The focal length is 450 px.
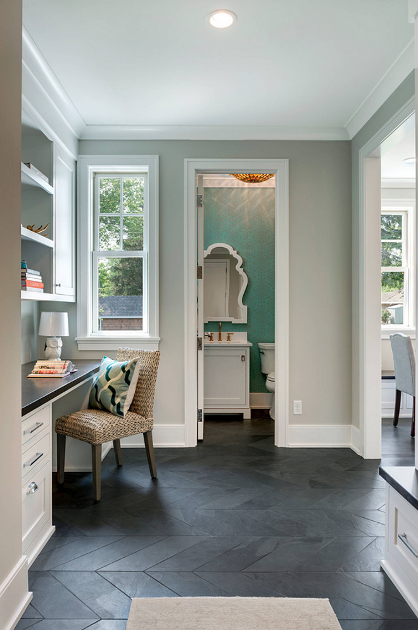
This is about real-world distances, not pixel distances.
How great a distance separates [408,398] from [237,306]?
2226mm

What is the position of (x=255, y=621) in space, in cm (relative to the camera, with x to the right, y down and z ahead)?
(18, 115, 169)

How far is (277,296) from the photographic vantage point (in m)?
3.96

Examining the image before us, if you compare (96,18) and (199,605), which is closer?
(199,605)

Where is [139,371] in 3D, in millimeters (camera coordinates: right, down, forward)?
(-493, 403, 3188)

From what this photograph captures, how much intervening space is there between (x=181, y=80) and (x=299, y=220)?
1.54 metres

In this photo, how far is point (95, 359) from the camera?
389 centimetres

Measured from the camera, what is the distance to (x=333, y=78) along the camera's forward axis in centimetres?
308

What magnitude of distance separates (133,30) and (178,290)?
6.52ft

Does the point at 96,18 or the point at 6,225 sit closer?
the point at 6,225

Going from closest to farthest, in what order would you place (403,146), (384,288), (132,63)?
(132,63)
(403,146)
(384,288)

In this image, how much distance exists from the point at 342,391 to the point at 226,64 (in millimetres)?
2754

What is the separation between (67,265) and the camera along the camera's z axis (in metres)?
3.64

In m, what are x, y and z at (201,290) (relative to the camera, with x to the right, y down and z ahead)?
(-0.07, -0.23, 4.15)

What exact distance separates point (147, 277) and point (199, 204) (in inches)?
32.2

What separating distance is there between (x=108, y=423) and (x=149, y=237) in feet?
5.65

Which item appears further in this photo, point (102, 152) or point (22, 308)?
point (102, 152)

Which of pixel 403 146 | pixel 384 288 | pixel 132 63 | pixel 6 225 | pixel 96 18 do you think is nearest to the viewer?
pixel 6 225

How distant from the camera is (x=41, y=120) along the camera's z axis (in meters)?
2.94

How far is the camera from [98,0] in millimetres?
2295

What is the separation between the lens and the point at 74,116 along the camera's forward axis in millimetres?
3604

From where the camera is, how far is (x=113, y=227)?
13.2 feet

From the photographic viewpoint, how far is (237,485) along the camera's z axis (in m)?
3.06
